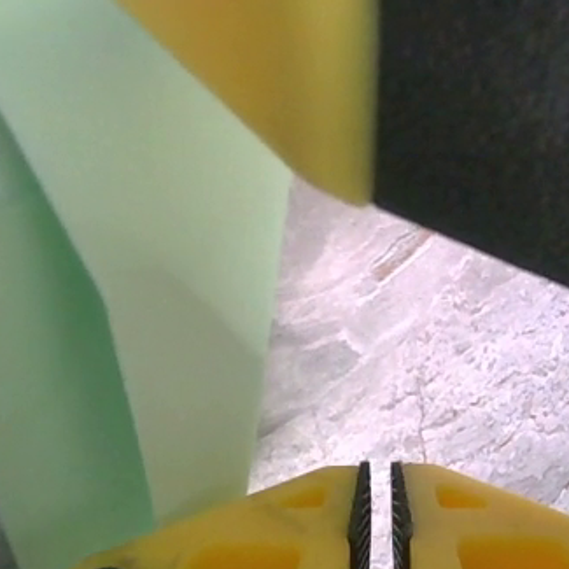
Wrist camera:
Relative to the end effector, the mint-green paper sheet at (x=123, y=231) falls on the left.
